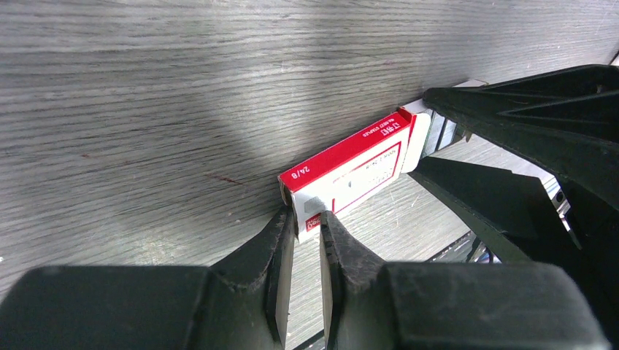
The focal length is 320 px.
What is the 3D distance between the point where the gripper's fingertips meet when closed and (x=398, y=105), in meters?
0.073

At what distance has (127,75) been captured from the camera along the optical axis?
80mm

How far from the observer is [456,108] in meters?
0.150

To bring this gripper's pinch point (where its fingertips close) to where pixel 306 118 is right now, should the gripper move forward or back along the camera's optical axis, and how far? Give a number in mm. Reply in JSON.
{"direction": "back", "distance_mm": 24}

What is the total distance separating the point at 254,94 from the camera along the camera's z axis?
106 mm

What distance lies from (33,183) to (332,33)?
0.328ft

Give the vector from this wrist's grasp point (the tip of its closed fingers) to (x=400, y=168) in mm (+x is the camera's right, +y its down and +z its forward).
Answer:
(52, -22, 21)

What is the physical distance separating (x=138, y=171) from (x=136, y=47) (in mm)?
37

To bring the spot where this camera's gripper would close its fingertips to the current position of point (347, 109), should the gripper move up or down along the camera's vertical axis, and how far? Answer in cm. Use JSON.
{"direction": "up", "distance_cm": 4.7}

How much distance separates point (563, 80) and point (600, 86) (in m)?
0.015

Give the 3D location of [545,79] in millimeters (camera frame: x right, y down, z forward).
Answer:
(112, -46, 148)

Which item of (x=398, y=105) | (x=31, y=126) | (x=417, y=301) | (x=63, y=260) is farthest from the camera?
(x=398, y=105)

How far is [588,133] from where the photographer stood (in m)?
0.124

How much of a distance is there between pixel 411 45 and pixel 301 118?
0.063 m

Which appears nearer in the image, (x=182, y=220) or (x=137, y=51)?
(x=137, y=51)

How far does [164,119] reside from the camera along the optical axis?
92 mm

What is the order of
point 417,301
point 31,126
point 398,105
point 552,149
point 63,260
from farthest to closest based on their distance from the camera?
point 398,105 > point 552,149 > point 63,260 > point 31,126 > point 417,301

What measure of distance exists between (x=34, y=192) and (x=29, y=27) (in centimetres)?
4.1

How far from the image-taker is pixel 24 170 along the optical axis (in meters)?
0.078

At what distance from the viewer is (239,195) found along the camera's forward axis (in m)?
0.126

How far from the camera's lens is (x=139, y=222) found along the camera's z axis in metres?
0.105

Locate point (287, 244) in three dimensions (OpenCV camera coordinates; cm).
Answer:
(-0.8, 2.5, 11.5)

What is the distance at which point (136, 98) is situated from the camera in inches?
3.32

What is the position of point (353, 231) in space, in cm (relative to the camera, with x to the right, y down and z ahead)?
(2.9, 3.5, 20.4)

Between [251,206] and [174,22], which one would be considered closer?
[174,22]

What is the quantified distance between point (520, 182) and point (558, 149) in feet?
0.202

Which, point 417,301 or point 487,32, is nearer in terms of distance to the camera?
point 417,301
